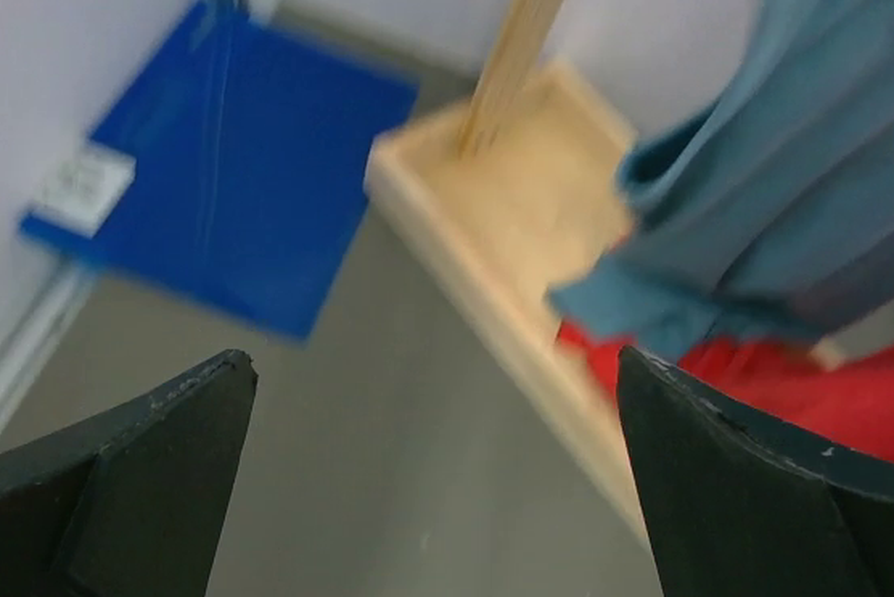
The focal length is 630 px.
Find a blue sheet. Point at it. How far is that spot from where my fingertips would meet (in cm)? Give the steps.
Where the fingertips would meet: at (431, 362), depth ≈ 14.9 cm
Blue sheet: at (246, 123), depth ≈ 59.8 cm
Ahead = object depth − fingertip depth = 59.8 − 14.9 = 44.9 cm
Right of the fingertips ≈ -17.4 cm
Down from the fingertips ≈ -17.0 cm
Distance = √(ahead² + right² + down²) = √(44.9² + (-17.4)² + (-17.0)²) = 51.1 cm
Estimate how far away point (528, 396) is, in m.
0.53
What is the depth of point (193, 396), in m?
0.11
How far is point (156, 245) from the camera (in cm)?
52.5
